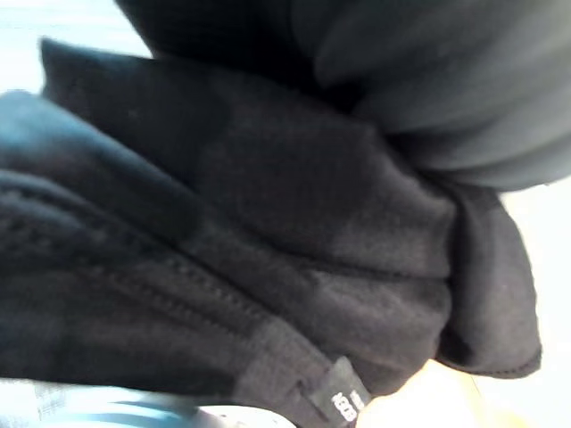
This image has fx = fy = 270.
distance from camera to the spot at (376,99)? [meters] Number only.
0.070

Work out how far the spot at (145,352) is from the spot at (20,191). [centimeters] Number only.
4.8

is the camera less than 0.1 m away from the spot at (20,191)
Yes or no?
Yes

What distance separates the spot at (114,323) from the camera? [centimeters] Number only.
6.8

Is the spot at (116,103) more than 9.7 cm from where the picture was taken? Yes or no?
No

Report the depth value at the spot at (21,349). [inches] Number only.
2.4

